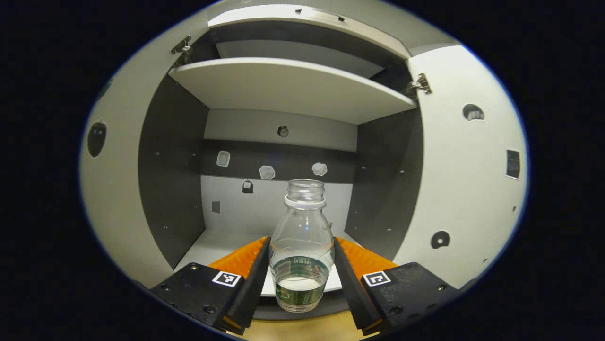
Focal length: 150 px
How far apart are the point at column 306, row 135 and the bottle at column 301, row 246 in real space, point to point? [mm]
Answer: roughly 374 millimetres
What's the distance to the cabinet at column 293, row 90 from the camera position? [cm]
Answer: roughly 26.3 centimetres
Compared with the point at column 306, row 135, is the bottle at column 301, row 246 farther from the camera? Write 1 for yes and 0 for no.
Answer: 0
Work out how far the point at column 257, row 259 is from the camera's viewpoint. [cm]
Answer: roughly 10.0 centimetres
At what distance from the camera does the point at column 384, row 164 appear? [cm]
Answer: roughly 33.6 centimetres
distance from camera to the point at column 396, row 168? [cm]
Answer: roughly 29.6 centimetres
